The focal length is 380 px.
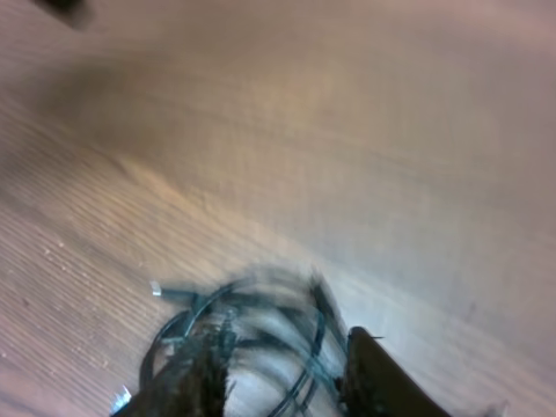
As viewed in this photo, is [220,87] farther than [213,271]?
Yes

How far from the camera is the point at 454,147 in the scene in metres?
0.321

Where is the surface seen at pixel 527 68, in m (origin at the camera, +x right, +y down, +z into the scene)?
(0.248, -0.139, 0.361)

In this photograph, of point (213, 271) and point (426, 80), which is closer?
point (213, 271)

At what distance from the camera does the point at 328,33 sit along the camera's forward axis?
38.8 cm

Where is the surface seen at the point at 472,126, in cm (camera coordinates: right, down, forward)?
(17.5, -7.4, 33.1)

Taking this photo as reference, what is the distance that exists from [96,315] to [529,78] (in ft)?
1.424

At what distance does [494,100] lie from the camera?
1.128 feet

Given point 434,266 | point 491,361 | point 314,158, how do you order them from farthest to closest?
point 314,158, point 434,266, point 491,361

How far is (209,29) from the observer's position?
393 mm

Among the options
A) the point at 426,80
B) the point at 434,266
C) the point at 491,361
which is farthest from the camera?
the point at 426,80

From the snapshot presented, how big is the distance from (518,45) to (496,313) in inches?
11.23

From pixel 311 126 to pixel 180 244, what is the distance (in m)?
0.152

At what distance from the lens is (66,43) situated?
15.28 inches

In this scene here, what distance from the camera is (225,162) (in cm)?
31.9

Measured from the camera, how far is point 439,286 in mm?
268

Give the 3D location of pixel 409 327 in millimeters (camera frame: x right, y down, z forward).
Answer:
(91, 82, 256)

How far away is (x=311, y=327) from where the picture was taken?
25.8cm

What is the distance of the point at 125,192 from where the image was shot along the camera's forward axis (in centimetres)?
30.9

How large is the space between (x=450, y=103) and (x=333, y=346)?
245mm

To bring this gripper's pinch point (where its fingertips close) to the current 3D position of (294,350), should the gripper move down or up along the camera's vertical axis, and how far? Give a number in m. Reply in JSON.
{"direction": "down", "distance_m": 0.061}

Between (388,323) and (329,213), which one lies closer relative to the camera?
(388,323)

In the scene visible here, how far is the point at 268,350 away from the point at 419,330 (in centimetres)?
10.5

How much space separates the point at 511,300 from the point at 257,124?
0.802 ft

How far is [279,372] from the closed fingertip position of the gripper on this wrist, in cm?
16.8

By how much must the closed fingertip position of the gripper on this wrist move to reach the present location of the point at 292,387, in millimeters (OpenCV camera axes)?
(6, 81, 147)

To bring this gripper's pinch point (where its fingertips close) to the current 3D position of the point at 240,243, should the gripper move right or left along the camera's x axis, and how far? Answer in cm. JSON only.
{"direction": "left", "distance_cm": 3.1}
